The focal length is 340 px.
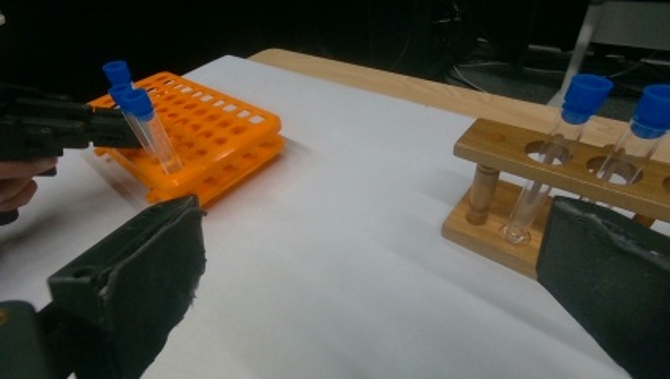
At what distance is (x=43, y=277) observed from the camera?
0.277 metres

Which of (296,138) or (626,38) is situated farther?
(626,38)

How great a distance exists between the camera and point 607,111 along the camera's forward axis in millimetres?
1369

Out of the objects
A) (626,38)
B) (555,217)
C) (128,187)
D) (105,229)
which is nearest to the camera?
(555,217)

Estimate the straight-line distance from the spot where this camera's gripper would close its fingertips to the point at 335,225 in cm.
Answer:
16.9

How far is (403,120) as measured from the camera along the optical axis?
38.2 centimetres

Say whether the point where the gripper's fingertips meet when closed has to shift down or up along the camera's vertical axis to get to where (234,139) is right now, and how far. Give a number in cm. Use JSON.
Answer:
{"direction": "up", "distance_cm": 5.1}

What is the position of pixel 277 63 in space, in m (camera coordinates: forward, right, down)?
(0.609, -0.101, -0.222)

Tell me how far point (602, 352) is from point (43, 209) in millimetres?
473

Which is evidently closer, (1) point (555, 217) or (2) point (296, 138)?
(1) point (555, 217)

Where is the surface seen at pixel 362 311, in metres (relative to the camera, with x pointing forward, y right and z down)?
(0.221, 0.018, 0.079)

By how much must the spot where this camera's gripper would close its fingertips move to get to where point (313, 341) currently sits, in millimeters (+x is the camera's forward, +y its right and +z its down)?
(98, -22, 87)

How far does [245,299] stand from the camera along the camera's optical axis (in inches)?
9.40

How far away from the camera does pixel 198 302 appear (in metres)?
0.241

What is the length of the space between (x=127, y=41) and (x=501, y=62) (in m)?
1.736

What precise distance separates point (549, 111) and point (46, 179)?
582 mm

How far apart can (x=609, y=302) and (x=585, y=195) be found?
12.8 centimetres

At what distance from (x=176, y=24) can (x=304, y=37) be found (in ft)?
2.029

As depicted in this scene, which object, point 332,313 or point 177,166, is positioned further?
point 177,166

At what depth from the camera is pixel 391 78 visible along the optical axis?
0.512m

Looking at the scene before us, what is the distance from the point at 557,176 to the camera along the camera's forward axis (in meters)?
0.173

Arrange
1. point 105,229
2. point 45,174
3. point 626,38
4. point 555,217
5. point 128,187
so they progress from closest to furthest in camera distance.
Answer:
1. point 555,217
2. point 45,174
3. point 105,229
4. point 128,187
5. point 626,38

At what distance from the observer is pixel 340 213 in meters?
0.289

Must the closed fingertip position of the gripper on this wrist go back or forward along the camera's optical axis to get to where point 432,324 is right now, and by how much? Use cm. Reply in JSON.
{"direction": "forward", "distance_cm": 9.6}

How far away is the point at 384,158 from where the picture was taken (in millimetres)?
337

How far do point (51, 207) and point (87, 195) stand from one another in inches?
1.37

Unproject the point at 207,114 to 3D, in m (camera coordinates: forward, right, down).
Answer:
(0.352, -0.130, -0.077)
